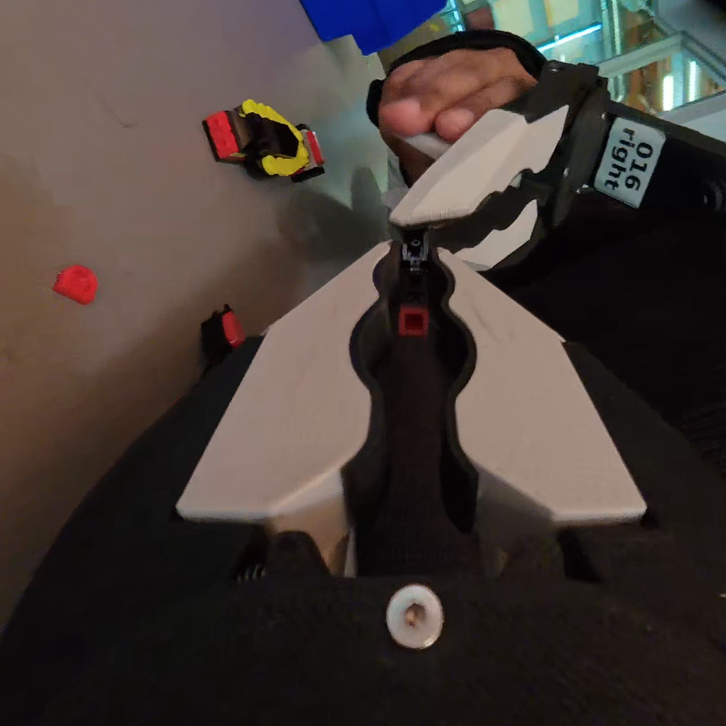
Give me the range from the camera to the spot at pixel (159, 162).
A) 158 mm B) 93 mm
A)

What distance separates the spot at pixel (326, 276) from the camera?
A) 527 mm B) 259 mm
B)

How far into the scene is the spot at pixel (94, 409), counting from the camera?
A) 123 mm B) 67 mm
A)

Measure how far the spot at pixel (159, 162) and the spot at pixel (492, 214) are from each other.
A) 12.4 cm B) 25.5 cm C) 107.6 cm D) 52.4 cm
A)

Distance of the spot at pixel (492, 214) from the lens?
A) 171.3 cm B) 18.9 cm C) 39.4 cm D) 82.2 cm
B)

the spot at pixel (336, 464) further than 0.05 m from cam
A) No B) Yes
B)

